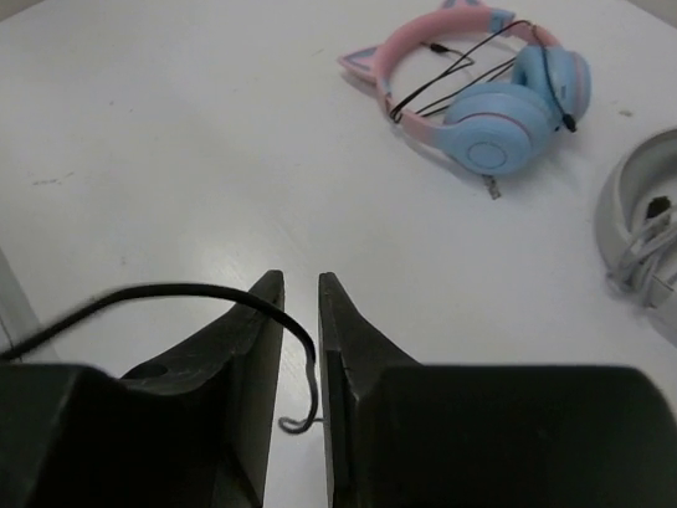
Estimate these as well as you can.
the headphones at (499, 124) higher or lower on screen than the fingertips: Higher.
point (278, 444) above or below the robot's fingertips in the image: Below.
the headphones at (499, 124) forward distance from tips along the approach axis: 23.0 cm.
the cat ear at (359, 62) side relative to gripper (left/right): Right.
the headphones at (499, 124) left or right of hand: Right.
